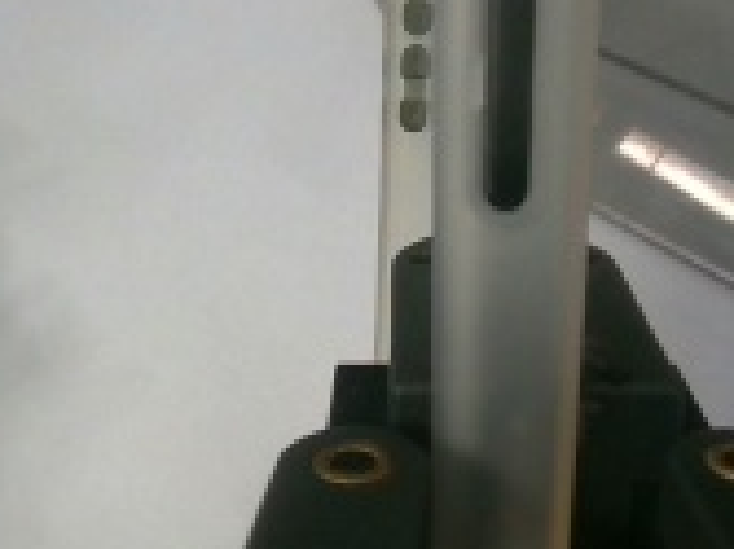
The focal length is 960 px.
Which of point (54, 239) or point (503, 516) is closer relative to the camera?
point (503, 516)

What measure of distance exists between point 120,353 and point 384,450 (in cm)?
26.6

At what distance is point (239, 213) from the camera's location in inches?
13.15

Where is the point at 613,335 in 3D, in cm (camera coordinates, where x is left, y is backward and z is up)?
(-2.4, -9.3, -0.6)

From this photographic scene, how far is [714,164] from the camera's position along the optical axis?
0.894ft

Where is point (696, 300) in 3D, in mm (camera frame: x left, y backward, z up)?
(-90, -258, -7)

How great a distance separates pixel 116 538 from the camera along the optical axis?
301mm

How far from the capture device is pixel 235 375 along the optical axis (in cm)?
30.7

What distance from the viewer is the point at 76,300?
1.139ft

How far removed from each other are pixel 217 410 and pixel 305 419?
32 mm

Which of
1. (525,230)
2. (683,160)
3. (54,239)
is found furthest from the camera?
(54,239)

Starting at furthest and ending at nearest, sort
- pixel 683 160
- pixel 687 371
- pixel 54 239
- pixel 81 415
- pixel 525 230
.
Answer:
pixel 54 239 > pixel 81 415 > pixel 683 160 > pixel 687 371 > pixel 525 230

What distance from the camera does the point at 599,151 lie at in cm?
28.8

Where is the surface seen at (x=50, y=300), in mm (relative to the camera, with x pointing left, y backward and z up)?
(115, -352, -9)

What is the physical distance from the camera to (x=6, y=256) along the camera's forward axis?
370 millimetres

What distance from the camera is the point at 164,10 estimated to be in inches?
15.49

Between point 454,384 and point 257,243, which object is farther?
point 257,243

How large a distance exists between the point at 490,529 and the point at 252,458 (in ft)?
0.728

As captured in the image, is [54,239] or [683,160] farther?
[54,239]

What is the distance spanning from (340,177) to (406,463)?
9.98 inches

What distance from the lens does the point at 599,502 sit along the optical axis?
0.269 feet

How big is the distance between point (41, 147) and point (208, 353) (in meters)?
0.133
